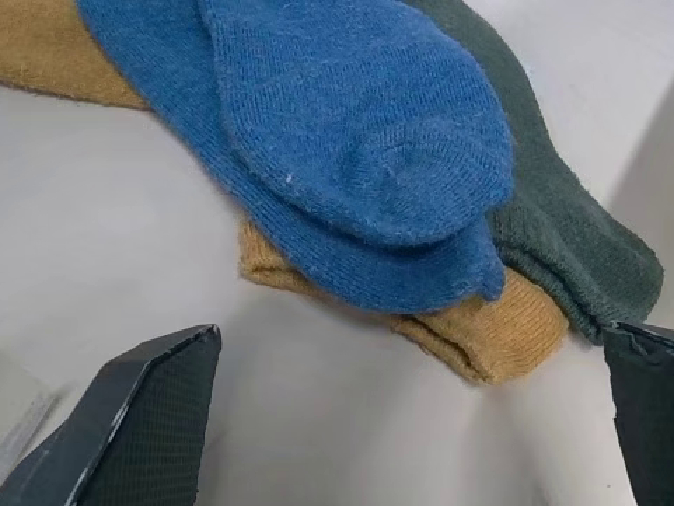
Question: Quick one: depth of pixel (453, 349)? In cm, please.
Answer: About 13.4 centimetres.

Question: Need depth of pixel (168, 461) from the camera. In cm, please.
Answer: Pixel (168, 461) sits about 7.7 centimetres away.

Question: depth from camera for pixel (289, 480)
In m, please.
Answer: Its depth is about 0.108 metres.

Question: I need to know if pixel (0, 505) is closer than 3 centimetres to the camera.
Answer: No

